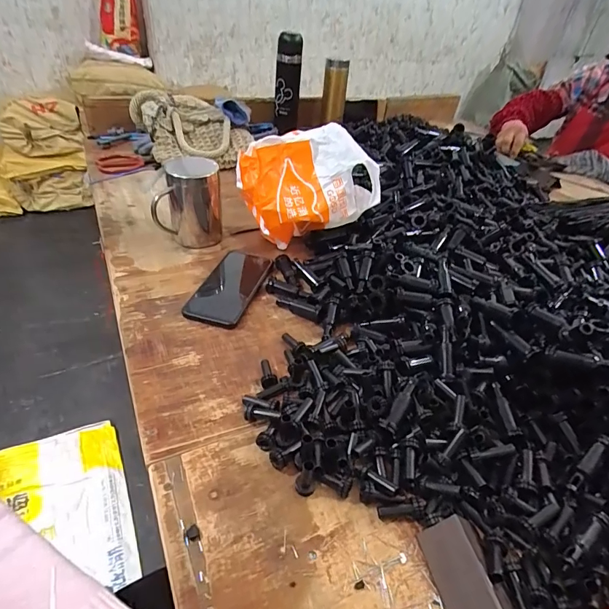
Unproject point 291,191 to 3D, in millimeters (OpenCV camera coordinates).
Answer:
(-19, -166, 605)

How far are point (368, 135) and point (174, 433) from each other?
85.2cm

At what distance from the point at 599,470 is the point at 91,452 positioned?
3.832ft

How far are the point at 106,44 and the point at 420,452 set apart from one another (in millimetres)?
2535

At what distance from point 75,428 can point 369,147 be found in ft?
3.60

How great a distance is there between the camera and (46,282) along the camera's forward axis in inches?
66.10

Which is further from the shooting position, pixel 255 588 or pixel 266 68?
pixel 266 68

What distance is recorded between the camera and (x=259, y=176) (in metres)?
0.58

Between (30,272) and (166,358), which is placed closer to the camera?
(166,358)

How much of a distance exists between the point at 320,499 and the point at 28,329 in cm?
144.3

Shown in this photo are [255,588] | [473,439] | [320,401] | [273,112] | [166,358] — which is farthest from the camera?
[273,112]

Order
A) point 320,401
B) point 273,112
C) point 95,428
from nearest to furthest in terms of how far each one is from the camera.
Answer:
point 320,401 → point 273,112 → point 95,428

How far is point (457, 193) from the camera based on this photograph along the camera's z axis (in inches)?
29.76

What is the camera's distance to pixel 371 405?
0.41 meters

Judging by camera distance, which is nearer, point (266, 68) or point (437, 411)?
point (437, 411)

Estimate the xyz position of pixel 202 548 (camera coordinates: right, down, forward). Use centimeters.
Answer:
(-8.0, 19.2, 32.6)

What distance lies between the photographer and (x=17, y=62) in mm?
2023

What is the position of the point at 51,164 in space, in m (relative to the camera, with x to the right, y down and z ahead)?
(-1.184, -0.652, 1.934)

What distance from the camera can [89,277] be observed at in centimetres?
166.2

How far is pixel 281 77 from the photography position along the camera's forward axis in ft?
3.33

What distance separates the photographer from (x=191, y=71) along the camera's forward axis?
8.041ft

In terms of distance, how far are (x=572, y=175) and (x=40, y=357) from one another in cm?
167.0

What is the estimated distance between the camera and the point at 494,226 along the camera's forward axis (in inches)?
25.90
